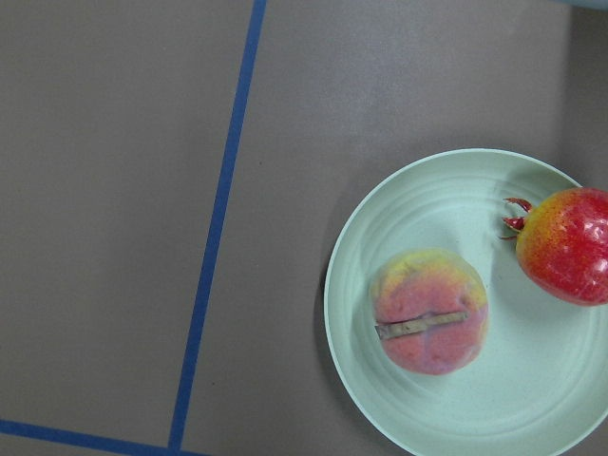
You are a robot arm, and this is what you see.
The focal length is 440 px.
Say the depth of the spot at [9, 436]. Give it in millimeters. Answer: Seen from the camera, the spot at [9, 436] lies at a depth of 331 millimeters.
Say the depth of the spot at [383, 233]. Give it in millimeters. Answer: Seen from the camera, the spot at [383, 233] lies at a depth of 333 millimeters.
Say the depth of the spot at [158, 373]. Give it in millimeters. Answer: Seen from the camera, the spot at [158, 373] lies at a depth of 334 millimeters.
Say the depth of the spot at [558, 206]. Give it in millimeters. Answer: Seen from the camera, the spot at [558, 206] lies at a depth of 284 millimeters.
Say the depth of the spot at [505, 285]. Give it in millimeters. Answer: Seen from the camera, the spot at [505, 285] lies at a depth of 336 millimeters.
